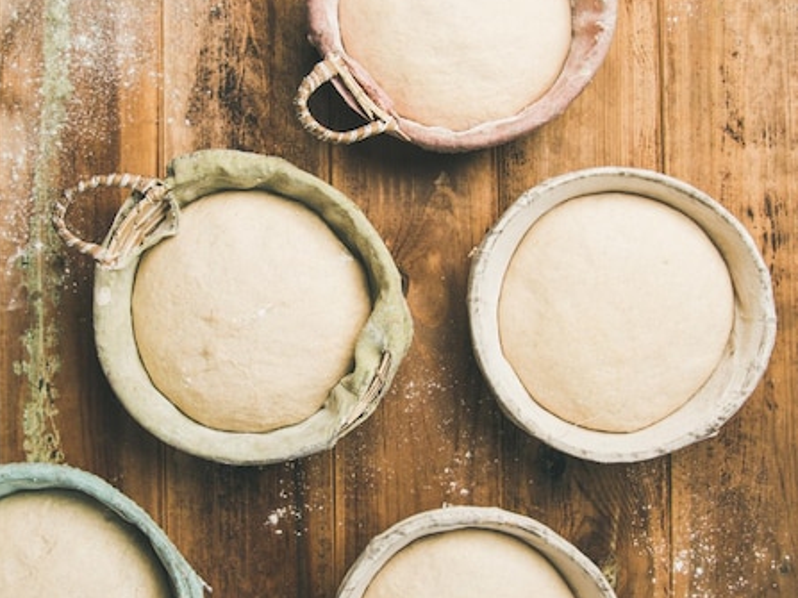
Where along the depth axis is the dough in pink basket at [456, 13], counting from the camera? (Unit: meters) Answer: ~0.913 meters
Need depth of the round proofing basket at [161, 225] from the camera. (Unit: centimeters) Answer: ~92.6 centimeters
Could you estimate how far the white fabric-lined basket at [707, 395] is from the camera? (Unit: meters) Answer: ~0.941 meters
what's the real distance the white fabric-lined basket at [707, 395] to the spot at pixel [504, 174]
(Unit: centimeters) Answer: ~22.5 centimeters
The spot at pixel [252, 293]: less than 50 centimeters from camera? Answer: no
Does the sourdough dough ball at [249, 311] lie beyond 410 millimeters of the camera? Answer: yes
